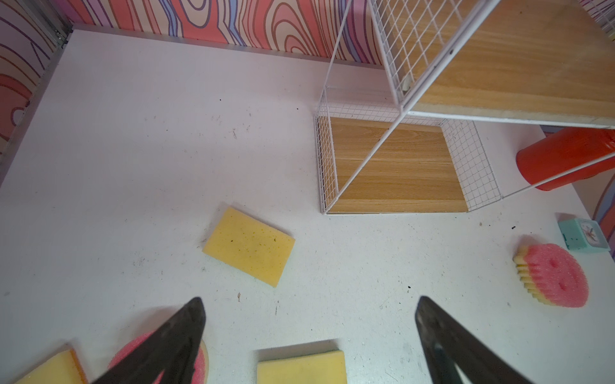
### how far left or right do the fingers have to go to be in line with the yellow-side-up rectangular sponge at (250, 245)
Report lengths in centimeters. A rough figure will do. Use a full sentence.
Seen from the wrist camera, the yellow-side-up rectangular sponge at (250, 245) is offset from the fingertips by 8 cm left.

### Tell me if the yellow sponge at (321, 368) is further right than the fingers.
Yes

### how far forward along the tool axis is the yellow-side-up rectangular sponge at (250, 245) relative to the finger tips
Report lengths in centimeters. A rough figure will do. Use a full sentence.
Only counting the approach direction, the yellow-side-up rectangular sponge at (250, 245) is forward of the fingertip plane by 18 cm.

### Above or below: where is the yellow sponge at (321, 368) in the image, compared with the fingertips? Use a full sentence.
The yellow sponge at (321, 368) appears below the fingertips in the image.

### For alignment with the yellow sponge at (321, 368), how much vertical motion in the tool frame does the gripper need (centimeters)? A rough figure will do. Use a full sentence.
In the gripper frame, the yellow sponge at (321, 368)'s up/down displacement from the approach line is 23 cm down.

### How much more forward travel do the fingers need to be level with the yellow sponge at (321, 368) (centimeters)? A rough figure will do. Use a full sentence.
Only counting the approach direction, the yellow sponge at (321, 368) is forward of the fingertip plane by 8 cm.

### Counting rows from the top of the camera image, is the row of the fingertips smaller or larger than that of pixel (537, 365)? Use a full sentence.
The row number is smaller for the fingertips.

